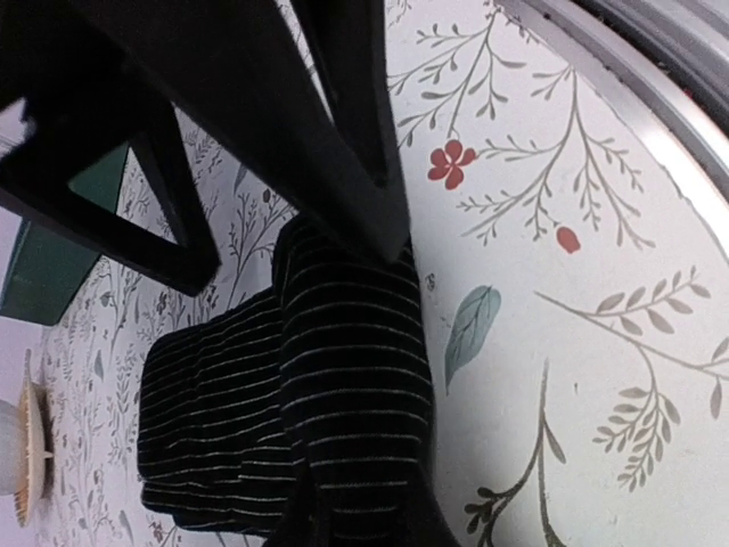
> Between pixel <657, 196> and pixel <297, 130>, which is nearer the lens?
pixel <297, 130>
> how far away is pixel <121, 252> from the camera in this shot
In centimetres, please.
9.5
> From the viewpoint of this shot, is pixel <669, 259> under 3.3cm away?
No.
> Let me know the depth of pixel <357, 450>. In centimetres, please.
6.9
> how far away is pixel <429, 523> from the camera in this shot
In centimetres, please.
6.1
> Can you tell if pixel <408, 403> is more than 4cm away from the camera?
Yes.
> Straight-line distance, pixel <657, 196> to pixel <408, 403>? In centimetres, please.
8.6
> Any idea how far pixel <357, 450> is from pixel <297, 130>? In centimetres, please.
5.8
